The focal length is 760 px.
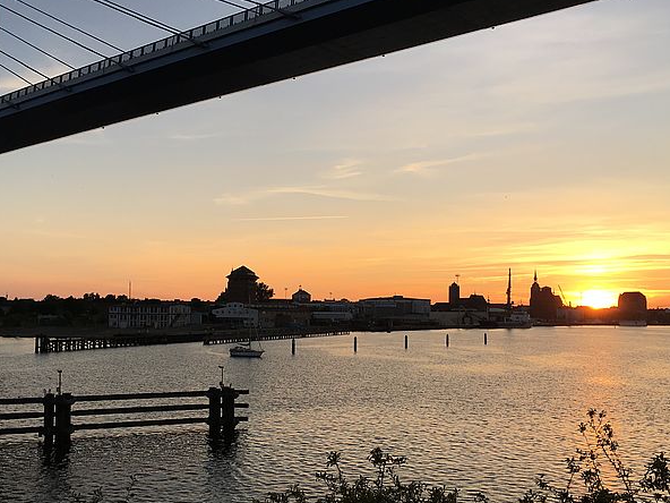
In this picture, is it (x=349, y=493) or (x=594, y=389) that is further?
(x=594, y=389)

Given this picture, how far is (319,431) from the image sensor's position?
33.7 m

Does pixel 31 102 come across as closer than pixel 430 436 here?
No

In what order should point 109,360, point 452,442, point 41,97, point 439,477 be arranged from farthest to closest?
point 109,360 > point 41,97 > point 452,442 > point 439,477

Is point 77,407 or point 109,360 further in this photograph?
point 109,360

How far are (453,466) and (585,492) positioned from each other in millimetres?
6171

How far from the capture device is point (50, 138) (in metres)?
65.0

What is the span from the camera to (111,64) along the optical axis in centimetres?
5091

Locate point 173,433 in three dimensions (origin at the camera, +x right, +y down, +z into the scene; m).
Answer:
(-6.44, 7.27, 30.56)

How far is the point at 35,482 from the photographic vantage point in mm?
21969

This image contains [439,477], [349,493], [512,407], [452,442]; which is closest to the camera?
[349,493]

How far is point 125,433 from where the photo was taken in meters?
30.3

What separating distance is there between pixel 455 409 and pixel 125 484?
975 inches

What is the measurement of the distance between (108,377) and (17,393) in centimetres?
1430

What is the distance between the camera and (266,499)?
20624 millimetres

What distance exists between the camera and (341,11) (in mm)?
38402

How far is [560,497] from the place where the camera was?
26.6ft

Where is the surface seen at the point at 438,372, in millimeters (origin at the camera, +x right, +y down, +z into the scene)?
(10199, 11862, 74368)

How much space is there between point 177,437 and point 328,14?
871 inches

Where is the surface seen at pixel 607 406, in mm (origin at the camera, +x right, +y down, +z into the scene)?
(17462, 9909, 48078)

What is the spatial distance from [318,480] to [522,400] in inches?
1149

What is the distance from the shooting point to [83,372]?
65.0 meters

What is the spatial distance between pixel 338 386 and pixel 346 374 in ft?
42.8
